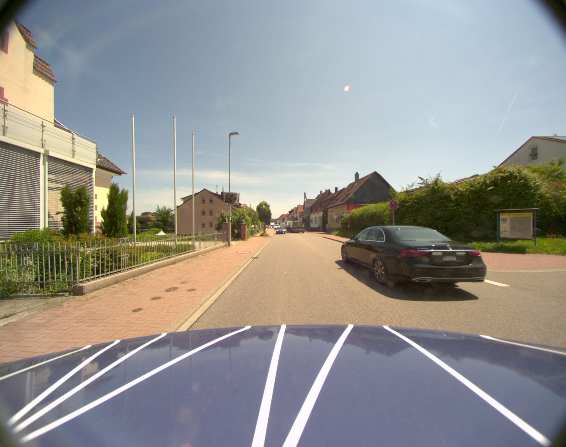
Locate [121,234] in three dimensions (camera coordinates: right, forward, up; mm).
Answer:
(-5988, 7342, -313)

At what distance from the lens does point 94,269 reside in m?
5.16

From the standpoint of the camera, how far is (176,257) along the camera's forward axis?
318 inches

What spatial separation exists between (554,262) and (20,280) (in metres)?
15.6

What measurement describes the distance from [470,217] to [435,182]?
2.54 meters

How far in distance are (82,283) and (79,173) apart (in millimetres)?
6935

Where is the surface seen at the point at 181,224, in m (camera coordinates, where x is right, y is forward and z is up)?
(-23.82, 46.19, 0.19)

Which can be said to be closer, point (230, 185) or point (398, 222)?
point (398, 222)

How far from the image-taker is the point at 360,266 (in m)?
6.14

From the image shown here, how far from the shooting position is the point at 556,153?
27.4 m

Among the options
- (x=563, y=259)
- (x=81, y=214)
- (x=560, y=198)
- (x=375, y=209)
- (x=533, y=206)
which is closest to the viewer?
(x=81, y=214)

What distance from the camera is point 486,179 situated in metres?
10.3

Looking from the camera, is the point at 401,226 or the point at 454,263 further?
the point at 401,226

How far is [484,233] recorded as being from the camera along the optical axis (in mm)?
11023

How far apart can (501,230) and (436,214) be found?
110 inches

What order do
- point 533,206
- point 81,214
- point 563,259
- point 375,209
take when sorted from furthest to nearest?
point 375,209 > point 533,206 > point 563,259 > point 81,214

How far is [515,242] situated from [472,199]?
284 cm

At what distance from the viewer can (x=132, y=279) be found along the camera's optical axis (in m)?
5.61

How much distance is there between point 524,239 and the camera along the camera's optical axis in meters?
8.47

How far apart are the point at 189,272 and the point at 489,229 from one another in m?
15.0

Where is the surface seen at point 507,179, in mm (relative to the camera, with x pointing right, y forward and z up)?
(11244, 10007, 2330)

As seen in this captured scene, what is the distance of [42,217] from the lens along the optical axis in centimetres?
753

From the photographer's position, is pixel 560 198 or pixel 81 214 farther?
pixel 560 198
